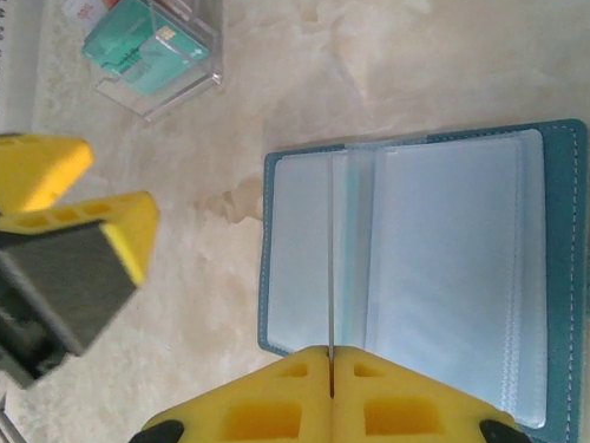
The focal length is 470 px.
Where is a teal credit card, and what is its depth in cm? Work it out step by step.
Position in the image: (145, 54)
Edge pixels: (104, 16), (178, 74)
Apparent size = √((178 − 104)² + (74 − 16)²) = 94 px
True size ≈ 5.8 cm
Distance from the camera = focal length × true size ÷ apparent size = 470 × 5.8 ÷ 94 = 29.0 cm
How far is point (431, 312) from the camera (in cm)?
17.1
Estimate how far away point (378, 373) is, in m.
0.079
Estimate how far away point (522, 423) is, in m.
0.145
